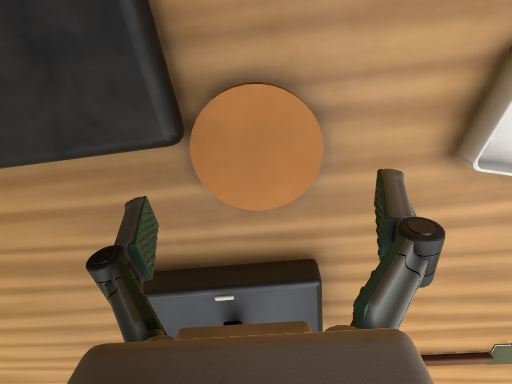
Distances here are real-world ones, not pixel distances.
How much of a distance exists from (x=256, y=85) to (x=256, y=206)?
11.4cm

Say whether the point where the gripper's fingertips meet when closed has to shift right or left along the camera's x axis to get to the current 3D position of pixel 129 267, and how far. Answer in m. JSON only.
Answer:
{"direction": "left", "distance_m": 0.060}

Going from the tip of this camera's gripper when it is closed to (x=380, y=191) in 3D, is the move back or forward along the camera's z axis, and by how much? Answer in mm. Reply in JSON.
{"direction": "back", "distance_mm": 30}

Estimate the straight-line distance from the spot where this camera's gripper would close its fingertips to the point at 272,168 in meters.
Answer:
0.08

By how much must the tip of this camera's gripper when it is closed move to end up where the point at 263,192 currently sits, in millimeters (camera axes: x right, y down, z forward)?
(5, -4, 88)

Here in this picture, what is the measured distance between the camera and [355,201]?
264mm

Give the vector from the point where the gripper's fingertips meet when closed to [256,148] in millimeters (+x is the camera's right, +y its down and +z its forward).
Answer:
(-2, -43, 66)

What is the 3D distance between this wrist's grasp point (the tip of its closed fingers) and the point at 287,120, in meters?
0.09

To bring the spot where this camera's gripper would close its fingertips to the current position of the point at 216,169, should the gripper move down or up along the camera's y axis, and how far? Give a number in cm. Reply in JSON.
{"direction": "up", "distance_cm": 2.6}

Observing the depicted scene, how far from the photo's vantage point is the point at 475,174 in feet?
0.80

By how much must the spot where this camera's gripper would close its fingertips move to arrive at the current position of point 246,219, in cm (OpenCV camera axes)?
(-1.3, 2.6, 12.1)

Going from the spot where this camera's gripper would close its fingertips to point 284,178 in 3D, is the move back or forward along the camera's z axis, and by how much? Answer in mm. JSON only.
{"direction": "forward", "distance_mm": 80}

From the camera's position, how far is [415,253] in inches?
3.77

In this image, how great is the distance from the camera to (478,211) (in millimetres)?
265

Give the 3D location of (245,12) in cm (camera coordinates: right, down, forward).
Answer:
(-0.8, -13.2, 18.6)

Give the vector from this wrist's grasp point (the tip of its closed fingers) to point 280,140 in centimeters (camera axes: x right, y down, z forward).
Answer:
(1.9, -5.0, 6.2)

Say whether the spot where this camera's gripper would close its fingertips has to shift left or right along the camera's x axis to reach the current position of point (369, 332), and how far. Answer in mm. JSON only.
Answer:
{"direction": "right", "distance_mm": 22}

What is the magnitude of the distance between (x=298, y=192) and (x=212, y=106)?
0.366 feet

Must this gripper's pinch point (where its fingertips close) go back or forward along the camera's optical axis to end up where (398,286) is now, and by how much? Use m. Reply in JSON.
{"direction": "back", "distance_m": 0.074}

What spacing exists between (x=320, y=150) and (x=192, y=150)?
0.12m
